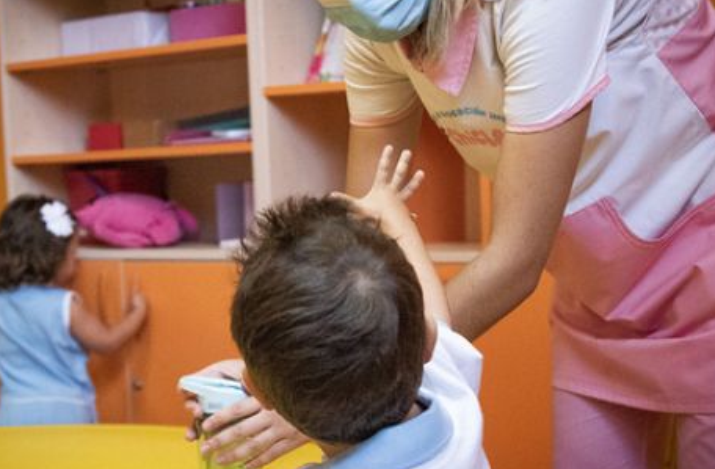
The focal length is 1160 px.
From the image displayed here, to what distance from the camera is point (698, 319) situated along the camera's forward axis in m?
1.34

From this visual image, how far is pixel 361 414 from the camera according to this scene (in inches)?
35.5

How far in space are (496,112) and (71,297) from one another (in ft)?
6.51

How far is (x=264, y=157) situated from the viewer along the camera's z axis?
2870 mm

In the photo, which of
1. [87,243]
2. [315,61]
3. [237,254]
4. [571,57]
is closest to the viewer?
[237,254]

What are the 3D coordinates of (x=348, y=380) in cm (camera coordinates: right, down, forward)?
(-1, 11, 88)

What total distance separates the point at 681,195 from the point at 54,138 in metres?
2.51

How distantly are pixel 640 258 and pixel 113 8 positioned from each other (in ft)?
8.54

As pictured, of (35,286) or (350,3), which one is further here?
(35,286)

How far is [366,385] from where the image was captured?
2.92 ft

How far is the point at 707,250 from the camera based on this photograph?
132 cm

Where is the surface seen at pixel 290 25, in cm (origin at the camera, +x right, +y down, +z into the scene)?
(-17, -53, 292)

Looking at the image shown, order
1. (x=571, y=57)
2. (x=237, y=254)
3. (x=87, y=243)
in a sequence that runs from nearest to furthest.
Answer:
(x=237, y=254) < (x=571, y=57) < (x=87, y=243)

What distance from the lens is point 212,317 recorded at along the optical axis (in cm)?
301

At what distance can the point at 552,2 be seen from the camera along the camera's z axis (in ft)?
3.81

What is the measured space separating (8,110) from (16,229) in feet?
1.53

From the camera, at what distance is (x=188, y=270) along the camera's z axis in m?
3.04

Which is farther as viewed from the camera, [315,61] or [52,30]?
[52,30]

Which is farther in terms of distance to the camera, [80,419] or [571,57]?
[80,419]

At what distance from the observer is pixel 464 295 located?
1.20 metres

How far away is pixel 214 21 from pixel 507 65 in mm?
1926

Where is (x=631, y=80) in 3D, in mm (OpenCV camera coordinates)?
(296, -166, 1255)

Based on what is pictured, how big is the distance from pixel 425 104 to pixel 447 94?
90 mm
